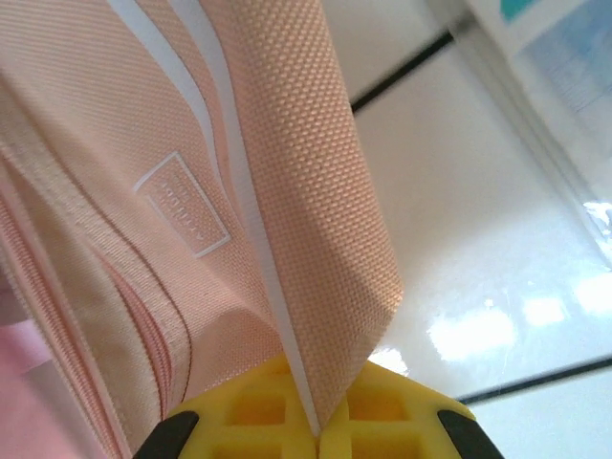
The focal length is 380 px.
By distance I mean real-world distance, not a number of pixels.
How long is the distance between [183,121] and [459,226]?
8.2cm

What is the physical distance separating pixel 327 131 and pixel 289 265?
2.5 centimetres

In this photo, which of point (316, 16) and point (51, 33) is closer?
point (316, 16)

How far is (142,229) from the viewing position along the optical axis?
12.5 centimetres

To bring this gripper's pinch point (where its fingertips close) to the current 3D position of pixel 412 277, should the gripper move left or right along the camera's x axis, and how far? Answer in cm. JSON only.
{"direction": "right", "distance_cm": 3.1}

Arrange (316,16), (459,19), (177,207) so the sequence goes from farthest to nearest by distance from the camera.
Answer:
(177,207) > (459,19) > (316,16)

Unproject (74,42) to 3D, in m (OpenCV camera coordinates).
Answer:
(-0.064, -0.053, 0.103)

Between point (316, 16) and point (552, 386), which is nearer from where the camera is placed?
point (316, 16)

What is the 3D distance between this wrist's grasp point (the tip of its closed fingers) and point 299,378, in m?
0.025

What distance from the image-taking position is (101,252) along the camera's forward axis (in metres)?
0.129

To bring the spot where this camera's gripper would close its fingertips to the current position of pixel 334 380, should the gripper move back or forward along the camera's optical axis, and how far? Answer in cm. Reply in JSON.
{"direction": "back", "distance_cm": 2.4}

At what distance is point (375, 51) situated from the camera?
0.324ft

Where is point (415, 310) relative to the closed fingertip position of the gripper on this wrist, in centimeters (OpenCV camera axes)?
(3.3, -1.0, 2.6)

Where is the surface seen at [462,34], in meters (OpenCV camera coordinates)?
(0.038, -0.048, 0.091)

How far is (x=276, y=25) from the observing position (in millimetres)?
63

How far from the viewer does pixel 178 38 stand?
0.299ft

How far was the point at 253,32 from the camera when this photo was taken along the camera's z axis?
0.063 metres

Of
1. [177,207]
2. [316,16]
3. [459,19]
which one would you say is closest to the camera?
[316,16]

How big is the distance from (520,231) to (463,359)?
45mm

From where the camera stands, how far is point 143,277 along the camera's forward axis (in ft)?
0.428

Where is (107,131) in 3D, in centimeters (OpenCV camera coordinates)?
(-5.9, -3.0, 11.2)

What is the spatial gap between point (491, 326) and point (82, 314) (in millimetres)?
135

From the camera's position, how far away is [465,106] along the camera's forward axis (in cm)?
9.6

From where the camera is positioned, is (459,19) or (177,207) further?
(177,207)

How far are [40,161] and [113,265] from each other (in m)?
0.041

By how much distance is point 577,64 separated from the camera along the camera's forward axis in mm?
85
